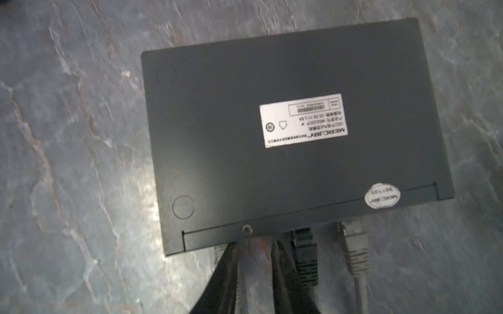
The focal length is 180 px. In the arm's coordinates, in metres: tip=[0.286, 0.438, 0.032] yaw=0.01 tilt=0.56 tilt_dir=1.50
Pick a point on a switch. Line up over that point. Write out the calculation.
Switch: pixel (272, 168)
Where the gripper would land: (250, 238)
Error right in the image: about 0.010 m
Error up in the image: about 0.042 m
Image right, in the arm's axes = (cos(yaw), sin(yaw)) = (cos(0.01), sin(0.01)) = (1.000, 0.010)
Image up, in the arm's axes = (-sin(yaw), cos(yaw)) = (-0.010, 1.000)
Move = error right * image right + error up * image up = 0.010 * (1.000, 0.010) + 0.042 * (-0.010, 1.000) = (0.010, 0.042) m
Goal = tip + move = (0.286, 0.438) + (0.010, 0.042) = (0.296, 0.480) m
Length of the move = sqrt(0.010^2 + 0.042^2) = 0.043 m
Lined up before moving (within 0.02 m)? 0.043 >= 0.02, so no
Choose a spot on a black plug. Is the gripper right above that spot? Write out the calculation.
Black plug: pixel (304, 252)
Where the gripper would land: (250, 238)
Error right in the image: about 0.030 m
Error up in the image: about -0.002 m
Image right, in the arm's axes = (cos(yaw), sin(yaw)) = (cos(0.01), sin(0.01)) = (1.000, 0.010)
Image up, in the arm's axes = (-sin(yaw), cos(yaw)) = (-0.010, 1.000)
Move = error right * image right + error up * image up = 0.030 * (1.000, 0.010) + (-0.002) * (-0.010, 1.000) = (0.030, -0.002) m
Goal = tip + move = (0.286, 0.438) + (0.030, -0.002) = (0.316, 0.436) m
Length of the move = sqrt(0.030^2 + (-0.002)^2) = 0.030 m
Lined up (within 0.02 m)? 0.030 >= 0.02, so no
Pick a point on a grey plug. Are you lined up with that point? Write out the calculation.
Grey plug: pixel (354, 250)
Where the gripper would land: (250, 238)
Error right in the image: about 0.060 m
Error up in the image: about -0.003 m
Image right, in the arm's axes = (cos(yaw), sin(yaw)) = (cos(0.01), sin(0.01)) = (1.000, 0.010)
Image up, in the arm's axes = (-sin(yaw), cos(yaw)) = (-0.010, 1.000)
Move = error right * image right + error up * image up = 0.060 * (1.000, 0.010) + (-0.003) * (-0.010, 1.000) = (0.060, -0.002) m
Goal = tip + move = (0.286, 0.438) + (0.060, -0.002) = (0.346, 0.436) m
Length of the move = sqrt(0.060^2 + (-0.002)^2) = 0.060 m
Lined up (within 0.02 m)? 0.060 >= 0.02, so no
